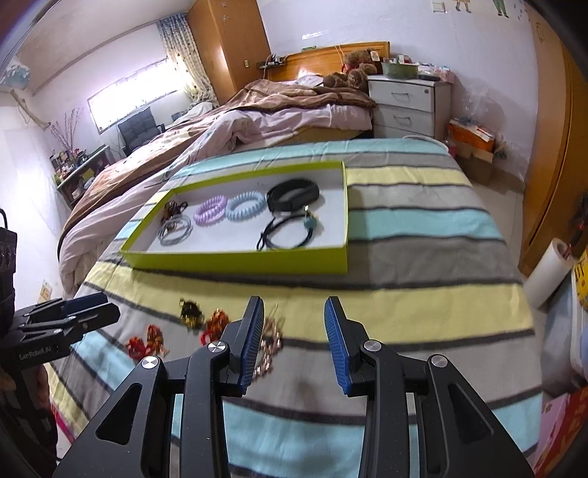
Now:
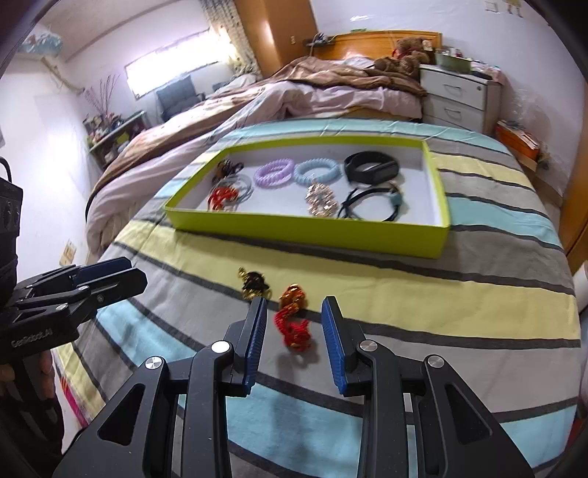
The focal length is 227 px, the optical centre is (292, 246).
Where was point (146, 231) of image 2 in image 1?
[109, 271]
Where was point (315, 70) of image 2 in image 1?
[268, 92]
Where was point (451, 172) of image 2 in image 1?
[375, 186]
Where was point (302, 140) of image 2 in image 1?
[233, 176]
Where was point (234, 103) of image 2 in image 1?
[190, 134]
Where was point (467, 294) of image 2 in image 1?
[377, 303]
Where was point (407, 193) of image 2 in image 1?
[321, 215]
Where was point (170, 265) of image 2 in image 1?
[130, 300]
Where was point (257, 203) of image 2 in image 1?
[194, 241]
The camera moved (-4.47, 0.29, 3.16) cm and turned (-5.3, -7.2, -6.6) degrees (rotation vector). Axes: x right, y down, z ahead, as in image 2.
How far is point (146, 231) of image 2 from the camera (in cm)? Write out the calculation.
Match in image 1: (109, 271)
Lens distortion: too large to triangulate
Estimated depth ≈ 26.1 cm
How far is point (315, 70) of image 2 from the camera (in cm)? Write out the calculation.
Match in image 1: (268, 92)
Lens distortion: too large to triangulate
Estimated depth ≈ 143.3 cm
